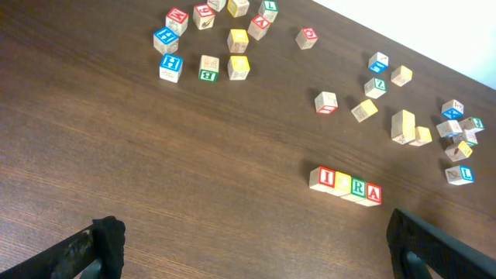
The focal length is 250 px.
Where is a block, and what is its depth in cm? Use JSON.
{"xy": [307, 37], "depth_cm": 53.2}
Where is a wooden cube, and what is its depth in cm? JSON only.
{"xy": [401, 76], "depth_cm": 58.8}
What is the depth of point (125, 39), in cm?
42.9
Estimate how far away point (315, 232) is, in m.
0.40
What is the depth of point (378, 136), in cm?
52.2
